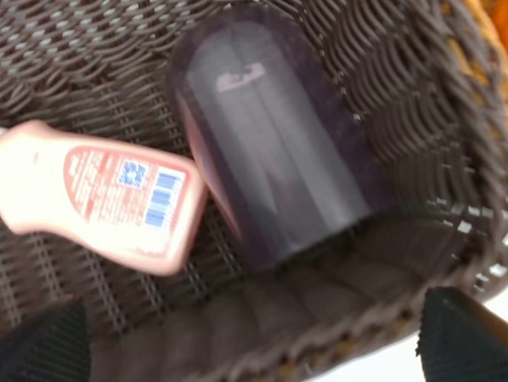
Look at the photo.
how much to move the arm left or right and up or down so it lines up with the dark basket @ column 67, row 50
Give it in millimeters. left: 82 mm / up: 38 mm
tcp to the dark basket @ column 67, row 50 along the approach axis, how far
Give it in millimeters. 140 mm
